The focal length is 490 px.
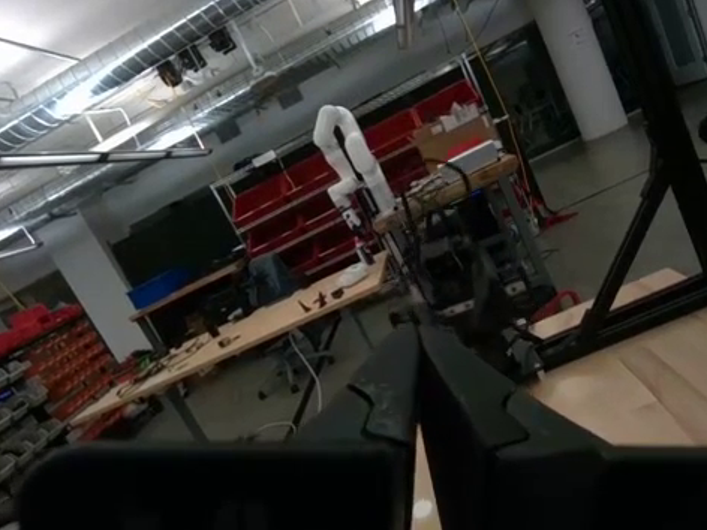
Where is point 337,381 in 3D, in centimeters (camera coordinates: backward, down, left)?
(-330.4, 78.9, 10.3)

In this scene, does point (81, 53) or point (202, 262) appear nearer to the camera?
point (81, 53)

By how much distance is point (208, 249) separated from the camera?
5.093 meters

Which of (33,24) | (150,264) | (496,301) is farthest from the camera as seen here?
(150,264)

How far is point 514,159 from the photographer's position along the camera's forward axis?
2342mm

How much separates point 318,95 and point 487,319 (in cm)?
485.0

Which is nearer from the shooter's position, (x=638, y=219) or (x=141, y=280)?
(x=638, y=219)

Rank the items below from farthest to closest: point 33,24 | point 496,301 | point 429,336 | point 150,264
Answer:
1. point 150,264
2. point 33,24
3. point 496,301
4. point 429,336

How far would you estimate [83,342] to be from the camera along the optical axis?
15.775 feet

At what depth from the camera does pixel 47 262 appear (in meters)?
5.203

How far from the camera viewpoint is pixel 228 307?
343.0 centimetres

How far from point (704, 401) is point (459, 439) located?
0.647 meters

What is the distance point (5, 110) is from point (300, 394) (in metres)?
3.229

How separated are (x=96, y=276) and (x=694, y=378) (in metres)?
5.548

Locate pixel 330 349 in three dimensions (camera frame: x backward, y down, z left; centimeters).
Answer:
(-380.4, 66.1, 17.6)

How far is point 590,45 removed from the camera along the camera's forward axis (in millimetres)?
4793

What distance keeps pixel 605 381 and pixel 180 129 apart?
16.732ft

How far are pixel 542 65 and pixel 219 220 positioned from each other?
373.7 centimetres

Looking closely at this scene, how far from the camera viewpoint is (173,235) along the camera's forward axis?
16.701ft

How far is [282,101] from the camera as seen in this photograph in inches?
199.50

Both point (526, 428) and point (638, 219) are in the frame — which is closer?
point (526, 428)

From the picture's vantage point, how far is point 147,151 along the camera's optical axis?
16.071 feet

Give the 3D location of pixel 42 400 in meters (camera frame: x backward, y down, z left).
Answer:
(-4.009, 1.095, 2.501)
